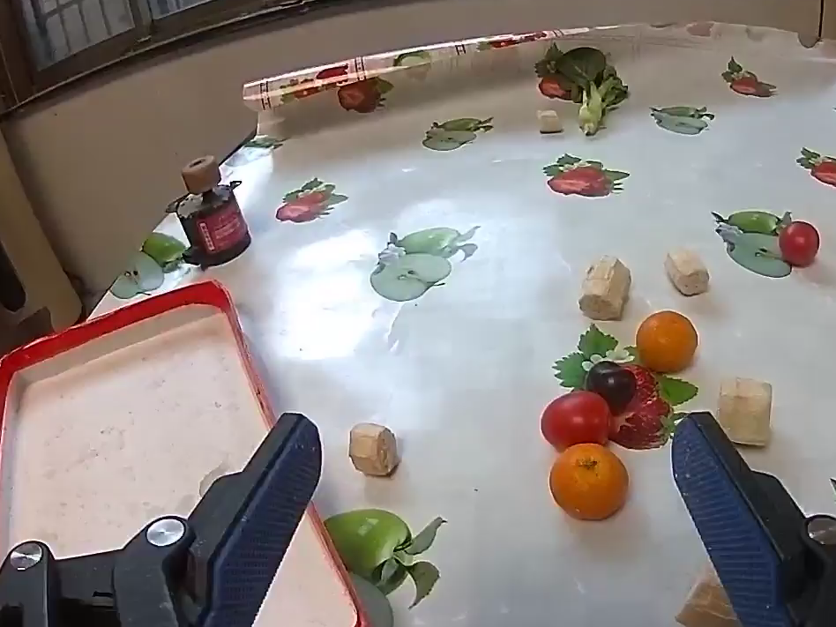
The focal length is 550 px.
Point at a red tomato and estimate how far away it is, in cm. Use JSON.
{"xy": [578, 418], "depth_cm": 25.2}
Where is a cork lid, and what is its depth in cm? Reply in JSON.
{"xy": [201, 175], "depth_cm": 41.3}
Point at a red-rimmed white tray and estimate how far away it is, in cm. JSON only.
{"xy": [113, 421], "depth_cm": 28.6}
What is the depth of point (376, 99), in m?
0.694
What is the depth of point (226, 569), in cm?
6.8
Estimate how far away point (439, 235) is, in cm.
44.3
